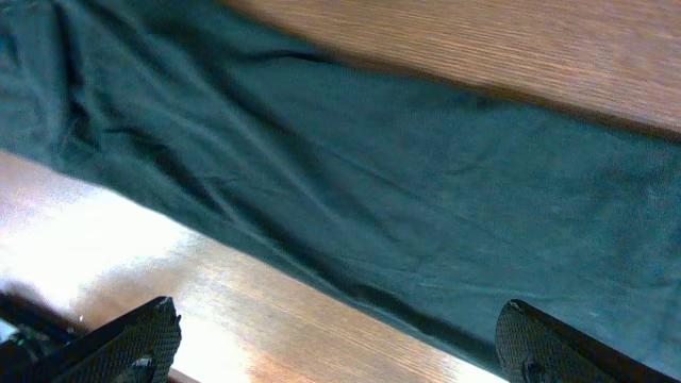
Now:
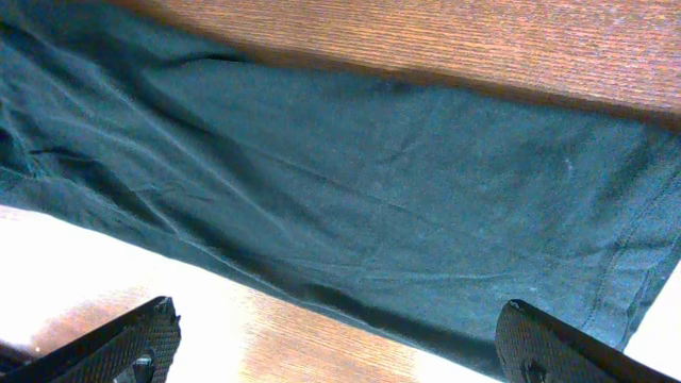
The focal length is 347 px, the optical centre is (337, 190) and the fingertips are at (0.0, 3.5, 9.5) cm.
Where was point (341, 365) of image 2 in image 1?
[381, 368]
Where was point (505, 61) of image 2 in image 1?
[592, 85]
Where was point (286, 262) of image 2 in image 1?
[342, 261]
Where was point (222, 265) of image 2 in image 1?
[277, 257]
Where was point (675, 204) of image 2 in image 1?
out of view
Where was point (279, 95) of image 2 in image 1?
[359, 98]
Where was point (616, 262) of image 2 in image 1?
out of view
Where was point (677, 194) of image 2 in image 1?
out of view
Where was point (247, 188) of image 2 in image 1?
[313, 186]
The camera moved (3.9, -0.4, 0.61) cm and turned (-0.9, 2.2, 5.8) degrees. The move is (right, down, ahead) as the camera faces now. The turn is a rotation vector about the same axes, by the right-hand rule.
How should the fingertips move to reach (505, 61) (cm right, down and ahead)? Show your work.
Same point in image 1: (592, 85)
Lens distortion: small
Corrected for the turn = (592, 85) rotated by (0.9, -2.2, -5.8) degrees = (562, 58)
Disparity in x = 562 − 505 = 57 px
Pixels from centre = 562 − 337 = 225 px
Depth = (focal length × move right − pixels from centre × move ahead) ÷ disparity = (347 × 3.9 − 225 × 0.61) ÷ 57 = (1353.3 − 137.25) ÷ 57 = 1216.05 ÷ 57 = 21.3 cm
Right of the camera ≈ 10.4 cm
Down from the camera ≈ -8.0 cm
From the fingertips = (right, down, depth) − fingertips = (10.4, -8.0, 21.3) − (0.0, 3.5, 9.5) = (10.4, -11.5, 11.8) cm
Would the fingertips close on that exact spot? no
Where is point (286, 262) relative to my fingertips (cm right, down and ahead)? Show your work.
Same point in image 1: (342, 261)
Lens distortion: small
Corrected for the turn = (342, 261) rotated by (0.9, -2.2, -5.8) degrees = (336, 255)
Disparity in x = 336 − 286 = 50 px
Pixels from centre = 336 − 337 = -1 px
Depth = (focal length × move right − pixels from centre × move ahead) ÷ disparity = (347 × 3.9 − (-1) × 0.61) ÷ 50 = (1353.3 − (-0.61)) ÷ 50 = 1353.91 ÷ 50 = 27.1 cm
Right of the camera = (x − centre x) × depth ÷ focal length = (286 − 337) × 27.1 ÷ 347 = -4.0 cm
Down from the camera = (y − centre y) × depth ÷ focal length = (262 − 190) × 27.1 ÷ 347 = 5.6 cm
From the fingertips = (right, down, depth) − fingertips = (-4.0, 5.6, 27.1) − (0.0, 3.5, 9.5) = (-4.0, 2.1, 17.6) cm
Would the fingertips close on that exact spot? no
